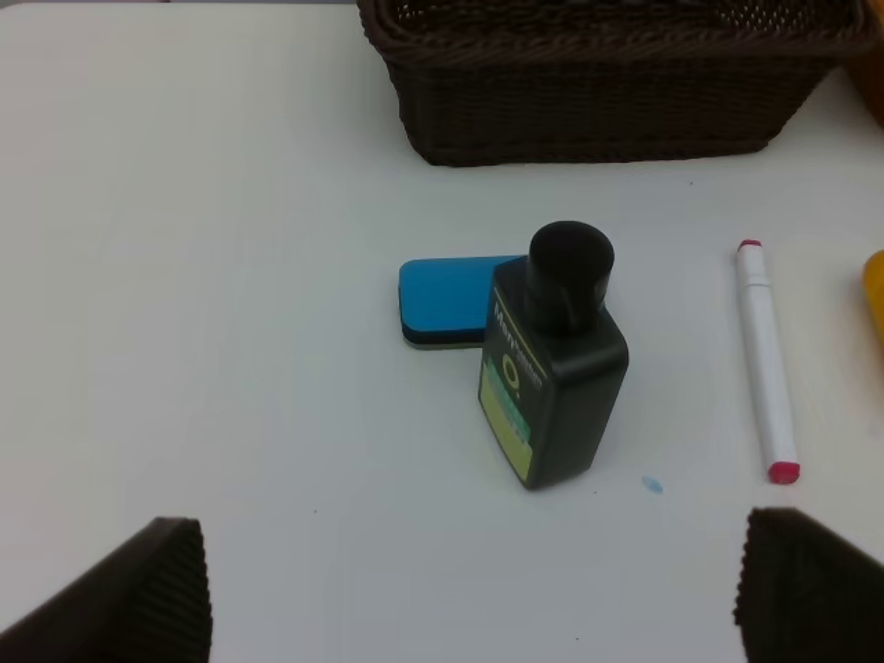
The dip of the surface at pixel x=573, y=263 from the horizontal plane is 2°.
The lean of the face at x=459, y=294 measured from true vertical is 87°.
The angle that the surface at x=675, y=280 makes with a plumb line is 90°.
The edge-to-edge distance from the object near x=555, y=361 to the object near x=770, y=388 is 8.9 cm.
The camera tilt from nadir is 36°.
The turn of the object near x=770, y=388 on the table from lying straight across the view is 85°.
